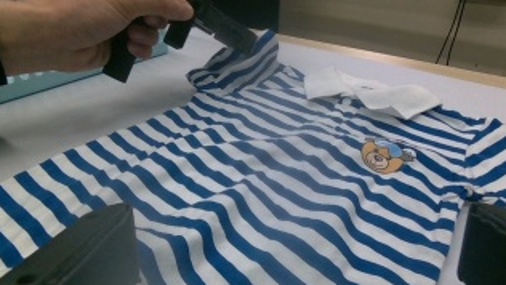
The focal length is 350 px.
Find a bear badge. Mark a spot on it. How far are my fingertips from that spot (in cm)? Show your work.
Where the fingertips would meet: at (292, 211), depth ≈ 11.2 cm
Bear badge: at (383, 154), depth ≈ 26.3 cm
Forward = object depth - fingertip depth = 26.3 - 11.2 = 15.1 cm
Right of the fingertips ≈ 8.1 cm
Down from the fingertips ≈ -3.4 cm
Straight-line distance = sqrt(forward^2 + right^2 + down^2) = sqrt(15.1^2 + 8.1^2 + (-3.4)^2) = 17.5 cm
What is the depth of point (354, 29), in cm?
150.1
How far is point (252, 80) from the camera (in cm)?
38.6
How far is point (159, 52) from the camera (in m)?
0.492
